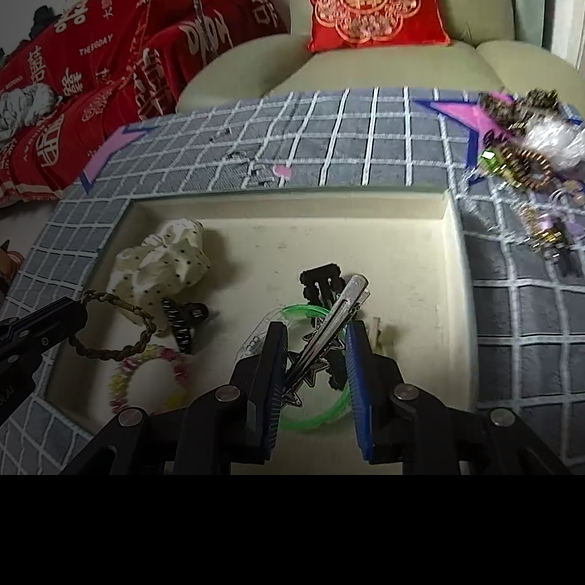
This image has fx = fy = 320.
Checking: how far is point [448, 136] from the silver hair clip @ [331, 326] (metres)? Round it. 0.27
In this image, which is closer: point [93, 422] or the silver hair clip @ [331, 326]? silver hair clip @ [331, 326]
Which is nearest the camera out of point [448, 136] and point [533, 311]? point [533, 311]
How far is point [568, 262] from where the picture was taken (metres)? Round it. 0.18
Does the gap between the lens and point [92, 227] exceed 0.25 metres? Yes.
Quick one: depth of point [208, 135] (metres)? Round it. 0.41
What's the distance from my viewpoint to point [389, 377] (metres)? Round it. 0.08
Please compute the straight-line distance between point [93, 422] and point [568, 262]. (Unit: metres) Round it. 0.40
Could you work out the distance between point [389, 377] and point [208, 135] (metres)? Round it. 0.40
